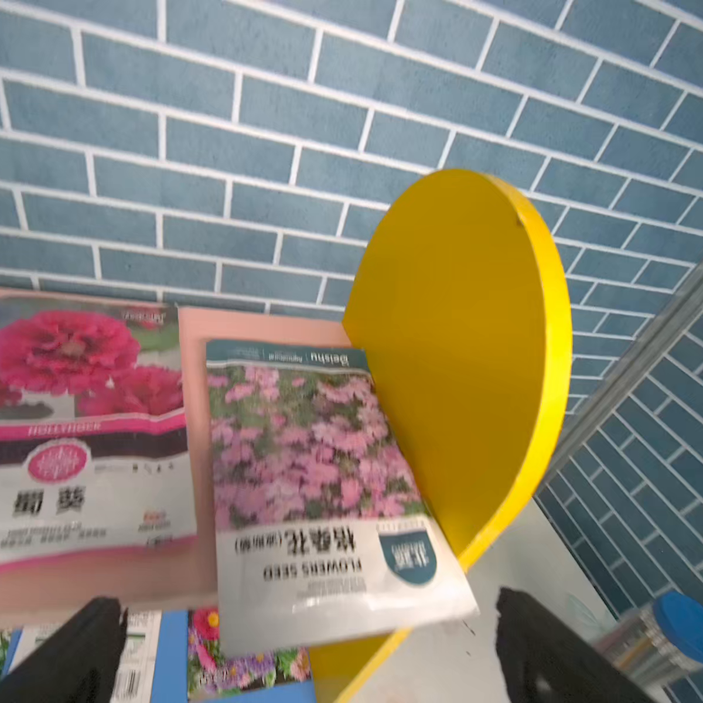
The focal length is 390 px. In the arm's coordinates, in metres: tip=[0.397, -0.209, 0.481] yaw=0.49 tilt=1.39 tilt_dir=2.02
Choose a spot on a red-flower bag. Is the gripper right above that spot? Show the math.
Red-flower bag: at (50, 438)
Spot straight below the gripper: (262, 693)
Gap right in the image ≈ -0.111 m
Gap up in the image ≈ 0.087 m
Image right, in the arm's axes = (cos(yaw), sin(yaw)) = (cos(0.49), sin(0.49)) = (0.882, 0.471)
Image up, in the arm's axes = (-sin(yaw), cos(yaw)) = (-0.471, 0.882)
Move = gap right · image right + gap up · image up = -0.111 · (0.882, 0.471) + 0.087 · (-0.471, 0.882) = (-0.139, 0.024) m
Goal = tip + move = (0.397, -0.209) + (-0.139, 0.024) = (0.258, -0.185) m
Length of the move = √((-0.139)² + 0.024²) = 0.141 m
Lined up (within 0.02 m)? 0.141 ≥ 0.02, so no
